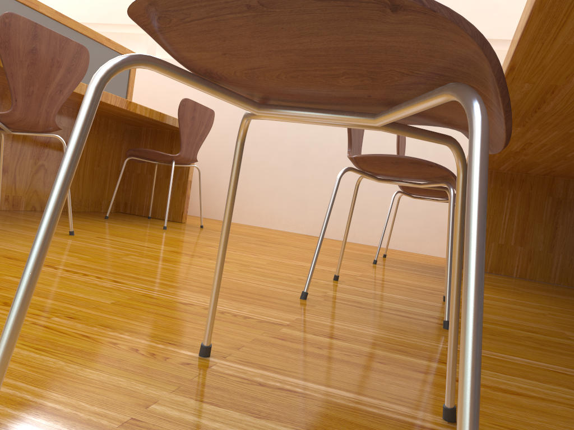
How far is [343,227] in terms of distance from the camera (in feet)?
11.6

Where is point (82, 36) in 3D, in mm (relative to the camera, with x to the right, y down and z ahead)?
(-1118, -977, 2719)

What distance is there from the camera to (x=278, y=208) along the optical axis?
12.1ft

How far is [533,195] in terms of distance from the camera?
2.64 meters

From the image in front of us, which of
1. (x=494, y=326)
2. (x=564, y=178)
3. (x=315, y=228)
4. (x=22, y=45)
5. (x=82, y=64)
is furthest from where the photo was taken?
(x=315, y=228)

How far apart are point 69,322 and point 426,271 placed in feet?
6.08

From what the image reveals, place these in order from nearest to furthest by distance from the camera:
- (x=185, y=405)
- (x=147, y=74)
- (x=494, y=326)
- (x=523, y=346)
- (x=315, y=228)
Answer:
(x=185, y=405)
(x=523, y=346)
(x=494, y=326)
(x=315, y=228)
(x=147, y=74)

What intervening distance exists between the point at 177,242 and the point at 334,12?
1848 mm

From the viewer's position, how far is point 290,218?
3.65 meters

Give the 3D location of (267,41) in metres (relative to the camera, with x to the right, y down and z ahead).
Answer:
(-0.01, -0.12, 0.35)

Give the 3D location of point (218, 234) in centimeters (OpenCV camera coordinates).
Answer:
(-37, 10, 270)

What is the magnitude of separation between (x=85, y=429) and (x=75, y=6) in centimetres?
453

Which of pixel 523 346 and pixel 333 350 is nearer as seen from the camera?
pixel 333 350

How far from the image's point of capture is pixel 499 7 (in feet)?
10.6

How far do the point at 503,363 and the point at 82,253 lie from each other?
1.18 meters

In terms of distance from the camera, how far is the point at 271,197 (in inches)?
146

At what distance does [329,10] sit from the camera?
317mm

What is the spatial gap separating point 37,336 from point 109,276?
19.2 inches

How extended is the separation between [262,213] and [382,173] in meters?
2.43

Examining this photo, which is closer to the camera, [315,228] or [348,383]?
[348,383]

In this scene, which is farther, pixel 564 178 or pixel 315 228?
pixel 315 228

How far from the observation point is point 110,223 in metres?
2.44

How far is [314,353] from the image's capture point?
0.85 m
